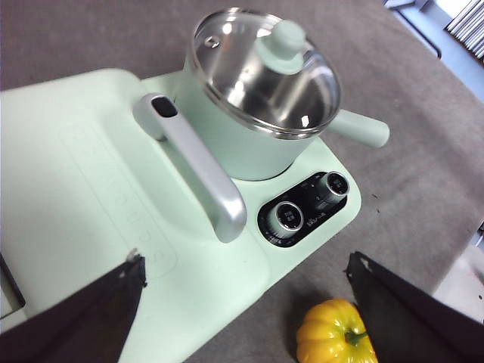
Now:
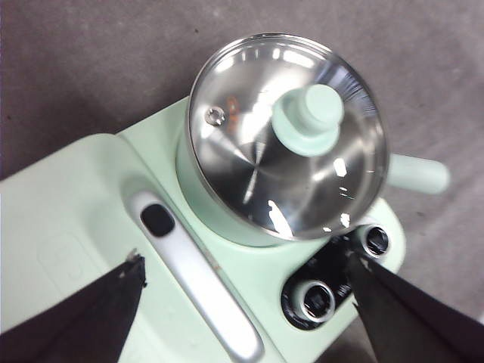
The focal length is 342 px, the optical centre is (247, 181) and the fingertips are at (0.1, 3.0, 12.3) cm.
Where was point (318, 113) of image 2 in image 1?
[289, 33]
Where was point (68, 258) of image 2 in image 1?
[84, 140]
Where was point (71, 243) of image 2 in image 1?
[87, 130]
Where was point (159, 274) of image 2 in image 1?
[157, 165]
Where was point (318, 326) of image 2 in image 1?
[290, 245]
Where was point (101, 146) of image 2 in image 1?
[117, 76]
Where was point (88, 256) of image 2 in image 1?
[101, 141]
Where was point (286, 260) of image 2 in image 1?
[262, 192]
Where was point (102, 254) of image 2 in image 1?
[112, 142]
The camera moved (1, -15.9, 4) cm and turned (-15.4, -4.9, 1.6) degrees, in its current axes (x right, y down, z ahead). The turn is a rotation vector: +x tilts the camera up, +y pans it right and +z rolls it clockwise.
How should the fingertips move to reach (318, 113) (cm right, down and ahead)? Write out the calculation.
Same point in image 1: (289, 33)
Lens distortion: small
Without the rotation = (289, 33) rotated by (15.4, 4.9, -1.6) degrees = (323, -100)
Shift in y = -100 − 113 = -213 px
Pixels from centre = -100 − 181 = -281 px
Depth = (focal length × move down − pixels from centre × move ahead) / shift = (342 × (-15.9) − (-281) × 4) / (-213) = (-5437.8 − (-1124)) / (-213) = -4313.8 / (-213) = 20.3 cm
Right of the camera = (x − centre x) × depth / focal length = (318 − 247) × 20.3 / 342 = 4.2 cm
Down from the camera = (y − centre y) × depth / focal length = (113 − 181) × 20.3 / 342 = -4.0 cm
From the fingertips = (right, down, depth) − fingertips = (4.2, -4.0, 20.3) − (0.1, 3.0, 12.3) = (4.1, -7.0, 8.0) cm
Is that point where the fingertips would close? no
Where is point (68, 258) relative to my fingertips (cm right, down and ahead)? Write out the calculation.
Same point in image 1: (84, 140)
Lens distortion: small
Without the rotation = (84, 140) rotated by (15.4, 4.9, -1.6) degrees = (107, 49)
Shift in y = 49 − 258 = -209 px
Pixels from centre = 49 − 181 = -132 px
Depth = (focal length × move down − pixels from centre × move ahead) / shift = (342 × (-15.9) − (-132) × 4) / (-209) = (-5437.8 − (-528)) / (-209) = -4909.8 / (-209) = 23.5 cm
Right of the camera = (x − centre x) × depth / focal length = (68 − 247) × 23.5 / 342 = -12.3 cm
Down from the camera = (y − centre y) × depth / focal length = (258 − 181) × 23.5 / 342 = 5.3 cm
From the fingertips = (right, down, depth) − fingertips = (-12.3, 5.3, 23.5) − (0.1, 3.0, 12.3) = (-12.4, 2.3, 11.2) cm
Is that point where the fingertips would close? no
